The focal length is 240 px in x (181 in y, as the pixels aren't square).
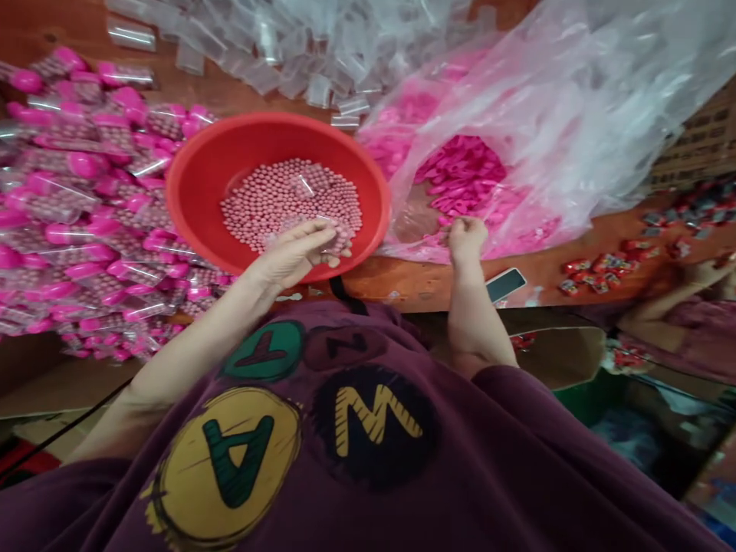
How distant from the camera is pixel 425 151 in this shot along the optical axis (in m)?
0.329

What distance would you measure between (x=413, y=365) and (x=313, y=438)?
0.394 feet

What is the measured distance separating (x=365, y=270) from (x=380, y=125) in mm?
362

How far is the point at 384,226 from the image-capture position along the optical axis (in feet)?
1.429

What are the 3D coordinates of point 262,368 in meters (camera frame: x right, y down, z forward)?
(-0.088, 0.102, 0.200)

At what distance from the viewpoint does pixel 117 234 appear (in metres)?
0.344

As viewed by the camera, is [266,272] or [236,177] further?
[236,177]

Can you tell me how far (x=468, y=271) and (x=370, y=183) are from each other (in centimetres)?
25.7

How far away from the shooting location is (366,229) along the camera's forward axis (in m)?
0.464

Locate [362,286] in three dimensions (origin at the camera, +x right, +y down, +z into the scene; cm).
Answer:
(-1.3, 3.1, 56.5)

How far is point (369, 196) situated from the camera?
0.441 m

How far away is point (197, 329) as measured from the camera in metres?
0.266

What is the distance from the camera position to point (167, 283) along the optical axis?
1.482 ft

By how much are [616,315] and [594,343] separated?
6.10 inches

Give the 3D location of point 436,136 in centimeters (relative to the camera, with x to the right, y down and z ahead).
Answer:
(9.0, -24.5, 31.9)

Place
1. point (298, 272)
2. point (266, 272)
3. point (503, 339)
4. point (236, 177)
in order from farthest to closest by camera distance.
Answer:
point (236, 177)
point (503, 339)
point (298, 272)
point (266, 272)

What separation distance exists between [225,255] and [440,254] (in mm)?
429

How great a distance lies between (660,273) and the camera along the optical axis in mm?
864

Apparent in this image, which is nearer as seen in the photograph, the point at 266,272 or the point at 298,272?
the point at 266,272

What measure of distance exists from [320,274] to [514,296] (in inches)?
22.46

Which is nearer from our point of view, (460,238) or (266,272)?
(266,272)

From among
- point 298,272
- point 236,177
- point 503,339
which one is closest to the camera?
point 298,272

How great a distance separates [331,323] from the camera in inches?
12.28
